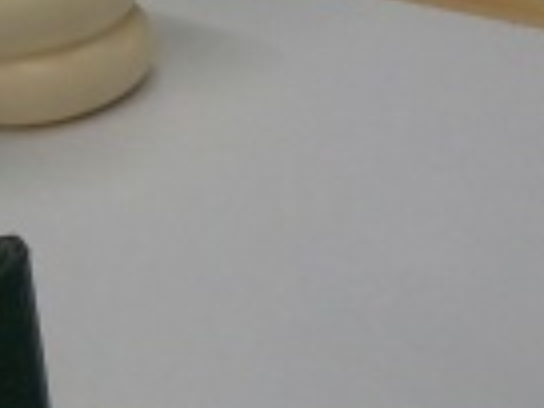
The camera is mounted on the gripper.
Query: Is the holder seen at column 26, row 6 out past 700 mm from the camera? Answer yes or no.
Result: no
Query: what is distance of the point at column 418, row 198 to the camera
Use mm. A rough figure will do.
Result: 316 mm
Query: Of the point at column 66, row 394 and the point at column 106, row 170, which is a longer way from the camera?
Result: the point at column 106, row 170
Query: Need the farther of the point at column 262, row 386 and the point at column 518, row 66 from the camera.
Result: the point at column 518, row 66
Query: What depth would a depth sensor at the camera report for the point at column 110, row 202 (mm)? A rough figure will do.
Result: 336 mm
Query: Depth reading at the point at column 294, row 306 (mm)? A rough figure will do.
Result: 274 mm
